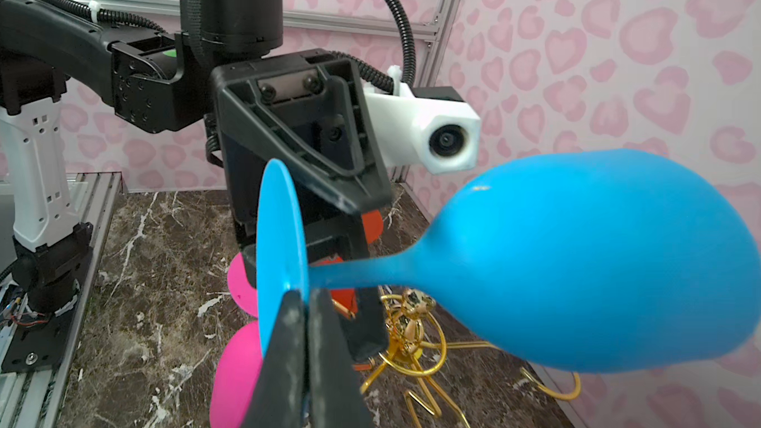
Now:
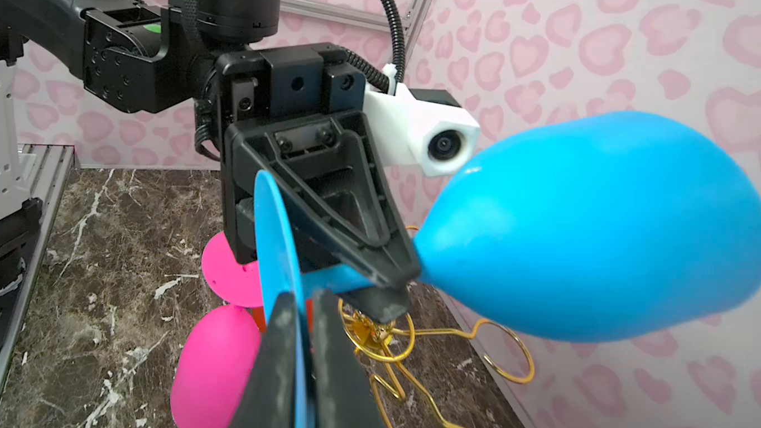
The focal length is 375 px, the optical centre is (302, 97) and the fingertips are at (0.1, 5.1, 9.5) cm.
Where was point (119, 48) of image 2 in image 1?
[141, 74]
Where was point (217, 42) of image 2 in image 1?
[226, 59]
